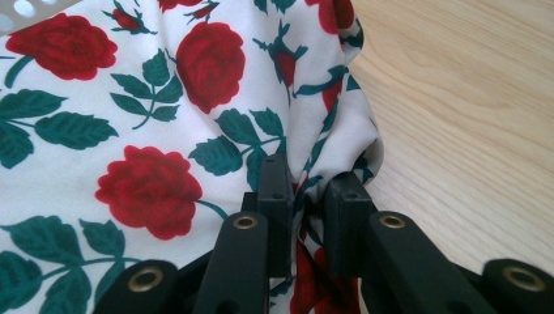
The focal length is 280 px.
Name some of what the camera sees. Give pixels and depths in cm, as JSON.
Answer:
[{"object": "cloth", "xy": [150, 131], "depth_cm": 11.9}]

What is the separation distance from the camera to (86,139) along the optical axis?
0.12 metres

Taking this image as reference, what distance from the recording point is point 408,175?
113mm

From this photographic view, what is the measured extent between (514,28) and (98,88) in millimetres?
203

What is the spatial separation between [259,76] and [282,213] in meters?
0.06

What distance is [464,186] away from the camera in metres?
0.11

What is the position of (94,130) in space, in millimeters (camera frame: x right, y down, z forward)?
(-75, -12, 117)

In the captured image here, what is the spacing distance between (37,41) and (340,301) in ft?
0.57

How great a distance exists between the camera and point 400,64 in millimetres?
138

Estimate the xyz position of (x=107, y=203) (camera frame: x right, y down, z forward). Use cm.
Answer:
(-6.0, 1.6, 10.1)

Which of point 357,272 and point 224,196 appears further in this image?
point 224,196

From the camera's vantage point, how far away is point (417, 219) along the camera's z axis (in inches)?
4.17

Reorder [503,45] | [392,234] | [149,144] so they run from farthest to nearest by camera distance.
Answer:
[503,45], [149,144], [392,234]

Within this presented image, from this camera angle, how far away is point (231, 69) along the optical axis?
111 millimetres

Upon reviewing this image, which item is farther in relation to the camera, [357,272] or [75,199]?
[75,199]

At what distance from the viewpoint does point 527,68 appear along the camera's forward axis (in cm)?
13.0

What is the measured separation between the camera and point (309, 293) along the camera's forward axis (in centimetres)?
8.3

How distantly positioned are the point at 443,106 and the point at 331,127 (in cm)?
6.9
